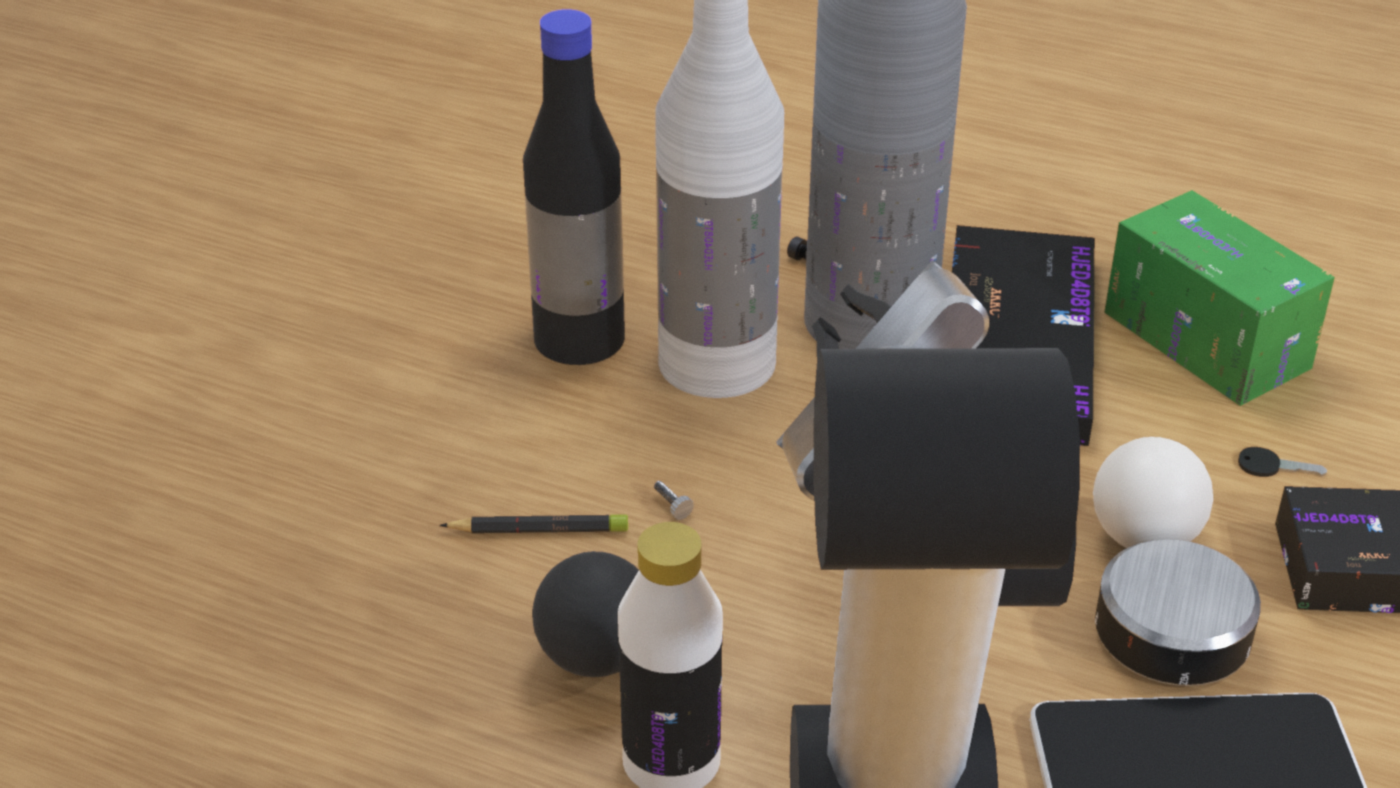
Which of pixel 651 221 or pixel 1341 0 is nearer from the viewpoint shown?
pixel 651 221

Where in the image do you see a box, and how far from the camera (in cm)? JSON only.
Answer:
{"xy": [1217, 296], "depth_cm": 122.8}

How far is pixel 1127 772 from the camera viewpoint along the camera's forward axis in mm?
1005

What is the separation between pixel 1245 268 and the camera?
123.7 cm

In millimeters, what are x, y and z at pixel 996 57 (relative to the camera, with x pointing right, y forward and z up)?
(239, 1595, 271)

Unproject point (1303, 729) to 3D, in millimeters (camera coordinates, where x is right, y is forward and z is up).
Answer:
(313, 1028, -174)

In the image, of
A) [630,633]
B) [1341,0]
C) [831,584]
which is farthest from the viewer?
[1341,0]

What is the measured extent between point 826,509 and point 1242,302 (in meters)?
0.642

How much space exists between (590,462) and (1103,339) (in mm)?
354

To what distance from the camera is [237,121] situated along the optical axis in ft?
4.969

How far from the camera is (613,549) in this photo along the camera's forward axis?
3.754 ft

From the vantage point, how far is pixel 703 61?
3.696 feet

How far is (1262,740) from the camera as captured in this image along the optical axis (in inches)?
40.22

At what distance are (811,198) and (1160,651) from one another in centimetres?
37.2

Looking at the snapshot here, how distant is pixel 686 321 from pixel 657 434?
72 millimetres

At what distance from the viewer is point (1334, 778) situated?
3.288 feet

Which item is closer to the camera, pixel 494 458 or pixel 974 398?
pixel 974 398

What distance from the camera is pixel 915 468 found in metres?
0.638
